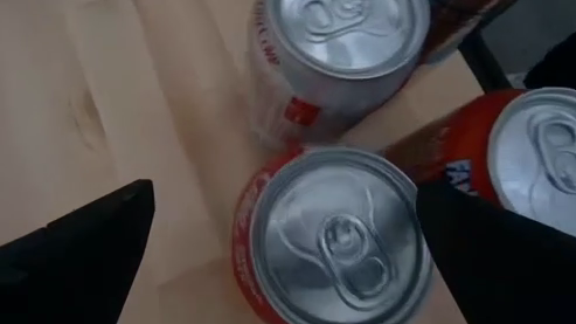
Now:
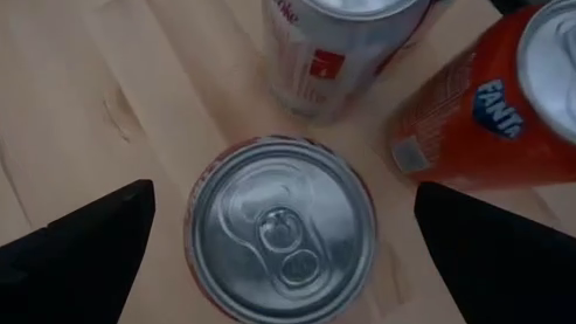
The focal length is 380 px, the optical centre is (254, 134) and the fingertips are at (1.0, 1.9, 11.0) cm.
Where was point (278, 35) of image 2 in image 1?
[257, 73]
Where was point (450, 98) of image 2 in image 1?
[419, 167]
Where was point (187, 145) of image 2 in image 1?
[151, 162]
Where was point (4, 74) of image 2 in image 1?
out of view
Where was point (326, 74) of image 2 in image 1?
[300, 120]
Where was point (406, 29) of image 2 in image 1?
[385, 93]
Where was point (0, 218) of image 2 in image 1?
out of view
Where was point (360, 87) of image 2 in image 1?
[332, 136]
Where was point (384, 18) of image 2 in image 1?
[366, 79]
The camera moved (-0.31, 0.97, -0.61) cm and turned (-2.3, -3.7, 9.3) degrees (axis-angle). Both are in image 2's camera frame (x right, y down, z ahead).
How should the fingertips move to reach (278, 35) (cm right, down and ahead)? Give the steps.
In image 1: (257, 73)
Lens distortion: small
With the camera's turn undone = (257, 73) rotated by (2.3, 3.7, -9.3) degrees = (270, 56)
Shift in y = 56 − 35 = 21 px
Pixels from centre = 56 − 134 = -78 px
Depth = (focal length × move down − pixels from centre × move ahead) / shift = (380 × 0.97 − (-78) × (-0.61)) / 21 = (368.6 − 47.58) / 21 = 321.02 / 21 = 15.3 cm
Right of the camera = (x − centre x) × depth / focal length = (278 − 254) × 15.3 / 380 = 1.0 cm
Down from the camera = (y − centre y) × depth / focal length = (35 − 134) × 15.3 / 380 = -4.0 cm
Offset = (right, down, depth) − fingertips = (1.0, -4.0, 15.3) − (1.0, 1.9, 11.0) = (0.0, -5.9, 4.3) cm
Between the fingers? no
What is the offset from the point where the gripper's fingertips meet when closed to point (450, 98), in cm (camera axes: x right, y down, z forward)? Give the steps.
In image 1: (419, 167)
Lens distortion: small
With the camera's turn undone = (419, 167) rotated by (2.3, 3.7, -9.3) degrees = (451, 123)
Shift in y = 123 − 98 = 25 px
Pixels from centre = 123 − 134 = -11 px
Depth = (focal length × move down − pixels from centre × move ahead) / shift = (380 × 0.97 − (-11) × (-0.61)) / 25 = (368.6 − 6.71) / 25 = 361.89 / 25 = 14.5 cm
Right of the camera = (x − centre x) × depth / focal length = (450 − 254) × 14.5 / 380 = 7.5 cm
Down from the camera = (y − centre y) × depth / focal length = (98 − 134) × 14.5 / 380 = -1.4 cm
Offset = (right, down, depth) − fingertips = (7.5, -1.4, 14.5) − (1.0, 1.9, 11.0) = (6.5, -3.3, 3.5) cm
Between the fingers? no
